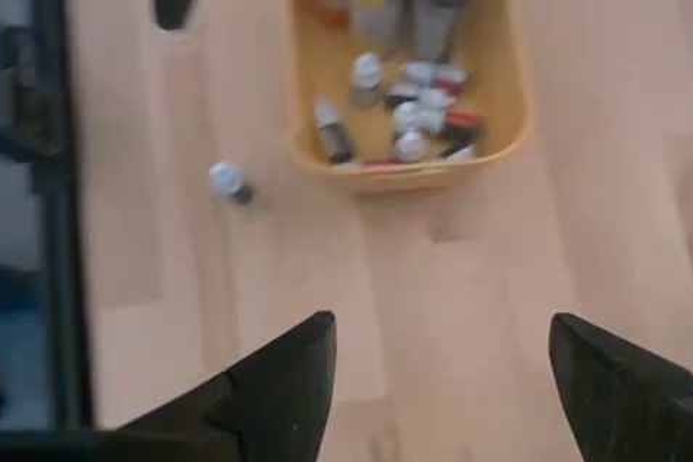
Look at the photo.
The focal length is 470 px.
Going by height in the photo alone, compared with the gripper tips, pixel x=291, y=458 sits lower.
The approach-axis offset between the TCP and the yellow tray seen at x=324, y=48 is 29 centimeters.
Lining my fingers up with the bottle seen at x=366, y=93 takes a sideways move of 4 centimeters left.
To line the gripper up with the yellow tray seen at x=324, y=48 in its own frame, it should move 7 centimeters left and 8 centimeters up.
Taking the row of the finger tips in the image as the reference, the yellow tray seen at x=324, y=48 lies above it.
